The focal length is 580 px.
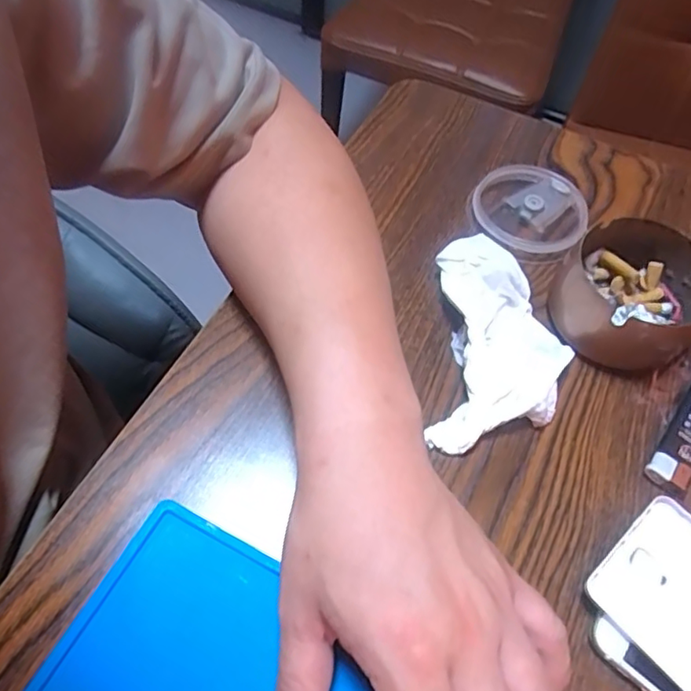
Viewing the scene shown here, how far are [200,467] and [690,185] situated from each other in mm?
417

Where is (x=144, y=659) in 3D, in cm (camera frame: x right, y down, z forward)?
(-9.0, 14.1, 26.0)

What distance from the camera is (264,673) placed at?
258 millimetres

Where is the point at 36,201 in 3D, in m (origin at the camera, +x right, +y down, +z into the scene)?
(-0.142, -0.066, 0.266)

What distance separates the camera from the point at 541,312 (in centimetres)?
38.0

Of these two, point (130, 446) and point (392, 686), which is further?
point (130, 446)

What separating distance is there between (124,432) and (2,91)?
172 millimetres

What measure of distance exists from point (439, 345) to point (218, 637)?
199mm

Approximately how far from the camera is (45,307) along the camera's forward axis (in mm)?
298

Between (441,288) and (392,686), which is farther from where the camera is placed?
(441,288)

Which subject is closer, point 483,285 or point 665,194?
point 483,285

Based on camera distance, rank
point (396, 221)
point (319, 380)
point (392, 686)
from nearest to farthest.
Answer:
point (392, 686), point (319, 380), point (396, 221)

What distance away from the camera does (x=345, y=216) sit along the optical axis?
0.318m

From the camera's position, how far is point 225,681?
0.844ft

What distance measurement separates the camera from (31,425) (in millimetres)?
321

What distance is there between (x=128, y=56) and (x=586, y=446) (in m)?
0.311

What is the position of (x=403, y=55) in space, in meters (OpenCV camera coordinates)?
(0.112, -0.554, 1.105)

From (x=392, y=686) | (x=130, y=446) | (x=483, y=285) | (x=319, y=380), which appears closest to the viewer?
(x=392, y=686)

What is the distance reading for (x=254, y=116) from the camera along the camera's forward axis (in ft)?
1.084

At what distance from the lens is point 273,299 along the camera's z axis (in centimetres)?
29.8

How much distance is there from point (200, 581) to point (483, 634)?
13.4cm

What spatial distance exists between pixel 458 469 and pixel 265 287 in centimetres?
14.4

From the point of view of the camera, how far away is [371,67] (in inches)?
46.44
